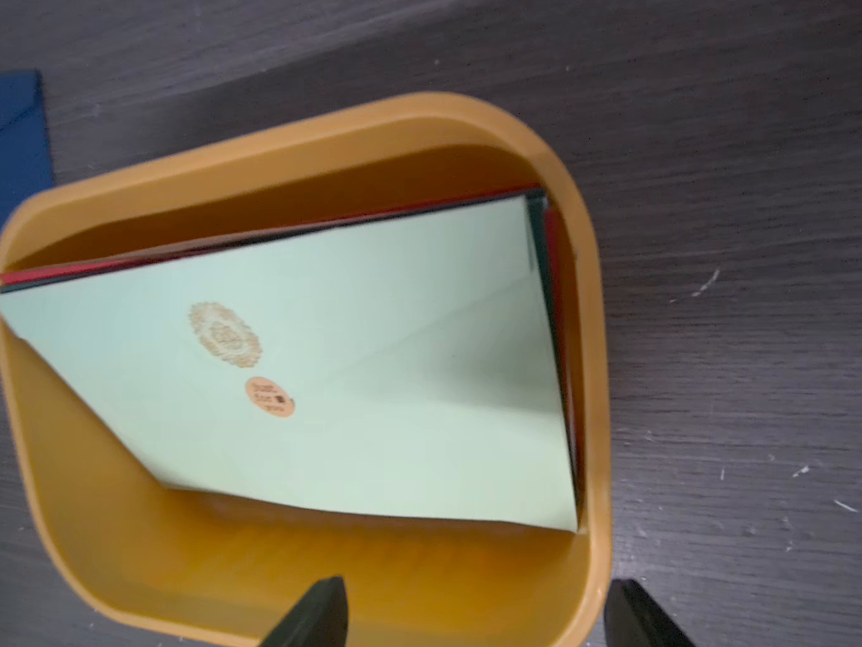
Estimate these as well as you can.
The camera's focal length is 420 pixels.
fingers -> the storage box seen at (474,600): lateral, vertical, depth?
To touch the storage box seen at (474,600), the robot must shift its gripper 0.006 m left, 0.058 m down and 0.041 m forward.

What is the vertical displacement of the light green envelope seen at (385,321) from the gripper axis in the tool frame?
Viewed through the wrist-mounted camera, the light green envelope seen at (385,321) is displaced vertically from the gripper's boresight by 0.040 m up.

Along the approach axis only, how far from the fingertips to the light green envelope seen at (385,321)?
The fingertips would draw level with the light green envelope seen at (385,321) after a forward move of 0.055 m.

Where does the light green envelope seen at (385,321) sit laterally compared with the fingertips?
Lining my fingers up with the light green envelope seen at (385,321) takes a sideways move of 0.032 m left.

